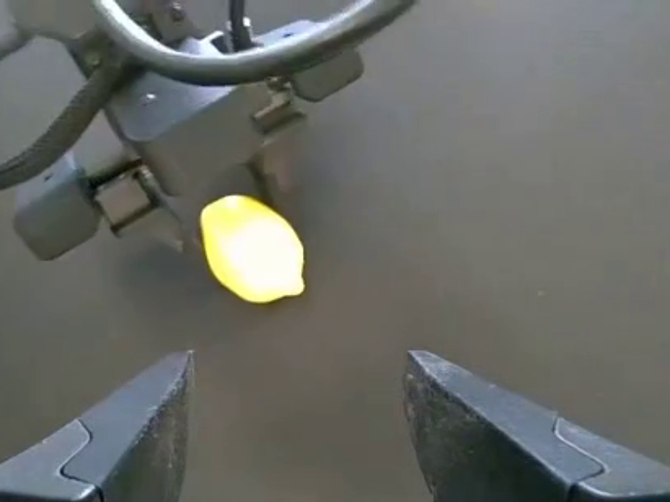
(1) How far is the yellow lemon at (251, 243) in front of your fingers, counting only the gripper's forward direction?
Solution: ~19 centimeters
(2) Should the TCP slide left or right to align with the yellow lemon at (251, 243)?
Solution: left
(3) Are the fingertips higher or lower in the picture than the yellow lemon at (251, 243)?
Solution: lower
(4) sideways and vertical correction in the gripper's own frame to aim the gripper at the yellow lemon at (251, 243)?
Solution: 2 centimeters to the left; 2 centimeters down
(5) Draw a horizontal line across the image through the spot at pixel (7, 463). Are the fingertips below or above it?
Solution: above
